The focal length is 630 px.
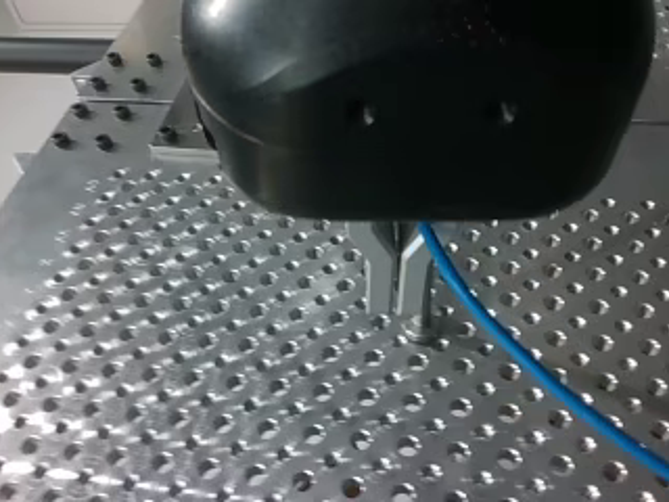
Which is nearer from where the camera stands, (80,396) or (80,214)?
(80,396)

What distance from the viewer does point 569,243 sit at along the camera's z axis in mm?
322

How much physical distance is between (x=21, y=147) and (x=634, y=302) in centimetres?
151.2

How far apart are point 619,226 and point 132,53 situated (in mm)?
356

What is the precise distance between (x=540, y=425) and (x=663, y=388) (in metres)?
0.057

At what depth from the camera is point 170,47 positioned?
18.80 inches

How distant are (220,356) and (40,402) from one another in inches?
3.24

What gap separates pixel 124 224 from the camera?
0.363 meters

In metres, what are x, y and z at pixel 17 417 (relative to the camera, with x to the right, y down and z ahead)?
(-0.142, 0.074, 0.286)

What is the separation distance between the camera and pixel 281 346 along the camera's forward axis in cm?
29.8

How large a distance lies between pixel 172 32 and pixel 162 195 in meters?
0.180

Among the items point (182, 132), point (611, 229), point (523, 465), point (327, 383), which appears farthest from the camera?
point (182, 132)

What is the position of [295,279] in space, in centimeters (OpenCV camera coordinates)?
(-2.0, 1.4, 32.3)

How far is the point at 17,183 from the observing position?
0.391 m

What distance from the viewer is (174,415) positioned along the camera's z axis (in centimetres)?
28.0

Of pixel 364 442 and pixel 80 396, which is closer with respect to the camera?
pixel 364 442

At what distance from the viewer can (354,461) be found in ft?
0.847

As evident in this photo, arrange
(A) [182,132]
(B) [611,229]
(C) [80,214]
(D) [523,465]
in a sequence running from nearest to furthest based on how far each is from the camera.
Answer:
(D) [523,465], (B) [611,229], (C) [80,214], (A) [182,132]

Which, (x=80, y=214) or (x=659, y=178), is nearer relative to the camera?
(x=659, y=178)

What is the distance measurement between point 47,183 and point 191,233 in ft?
0.343

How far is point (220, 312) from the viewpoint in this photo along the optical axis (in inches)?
12.45

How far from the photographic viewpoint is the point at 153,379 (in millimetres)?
297

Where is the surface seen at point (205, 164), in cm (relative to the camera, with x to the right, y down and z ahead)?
(-7.8, -5.2, 38.8)
